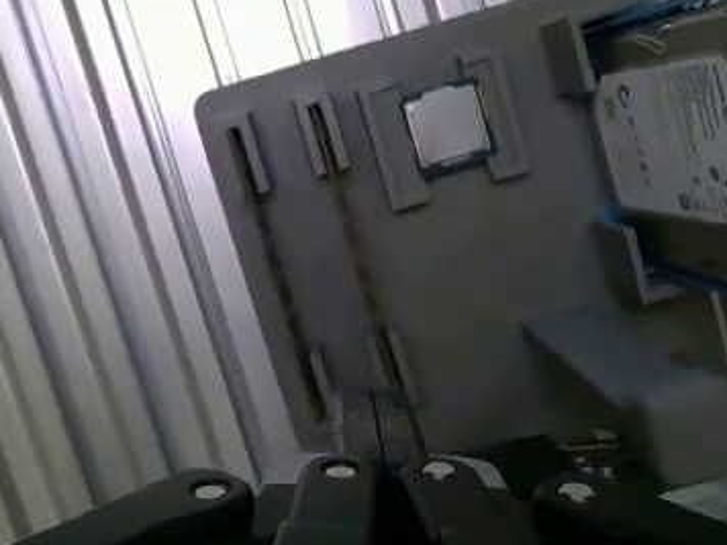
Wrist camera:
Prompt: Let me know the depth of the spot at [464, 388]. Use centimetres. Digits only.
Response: 38.5

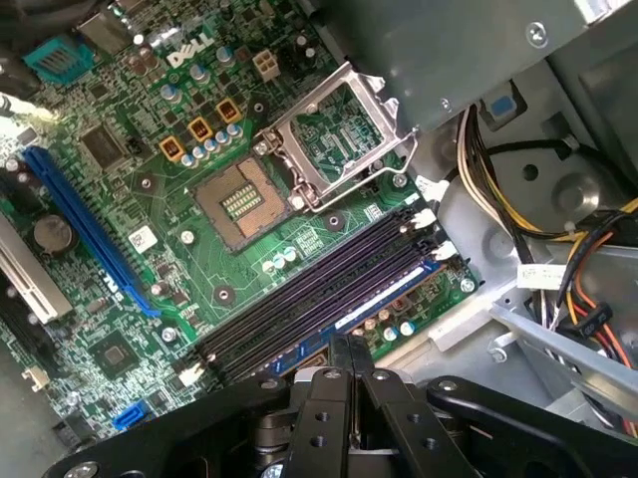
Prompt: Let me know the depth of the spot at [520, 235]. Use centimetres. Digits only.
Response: 22.3

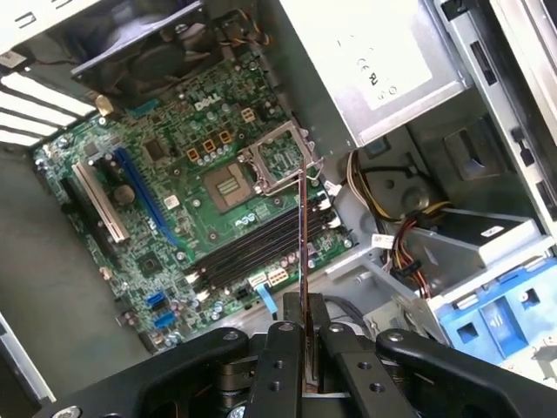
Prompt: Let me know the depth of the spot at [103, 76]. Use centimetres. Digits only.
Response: 21.9

